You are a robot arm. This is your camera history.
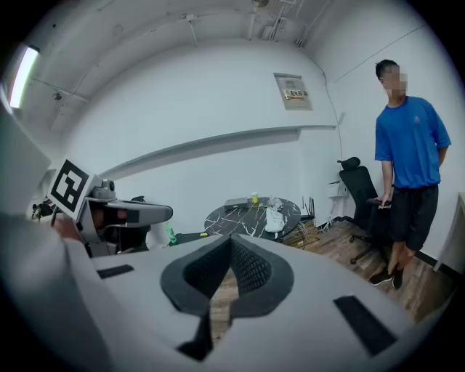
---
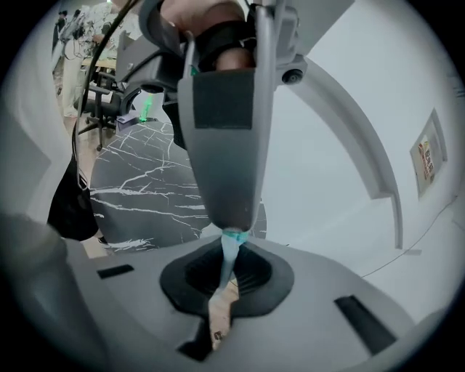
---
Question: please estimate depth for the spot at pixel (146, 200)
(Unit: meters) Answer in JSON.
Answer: {"answer_m": 0.26}

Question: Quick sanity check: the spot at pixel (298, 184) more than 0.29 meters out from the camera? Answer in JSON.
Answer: {"answer": true}

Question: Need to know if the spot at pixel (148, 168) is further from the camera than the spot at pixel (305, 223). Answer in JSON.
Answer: {"answer": false}

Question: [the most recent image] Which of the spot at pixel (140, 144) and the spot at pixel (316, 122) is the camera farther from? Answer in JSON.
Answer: {"answer": "spot at pixel (316, 122)"}

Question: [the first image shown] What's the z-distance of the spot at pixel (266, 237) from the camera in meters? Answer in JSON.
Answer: {"answer_m": 0.56}

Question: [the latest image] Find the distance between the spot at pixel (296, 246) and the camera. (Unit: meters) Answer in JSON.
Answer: {"answer_m": 0.81}

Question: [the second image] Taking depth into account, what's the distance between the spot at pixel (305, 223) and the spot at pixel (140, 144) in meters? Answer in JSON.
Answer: {"answer_m": 1.10}

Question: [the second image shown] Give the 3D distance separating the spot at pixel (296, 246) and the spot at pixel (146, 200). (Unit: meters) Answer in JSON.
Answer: {"answer_m": 1.10}

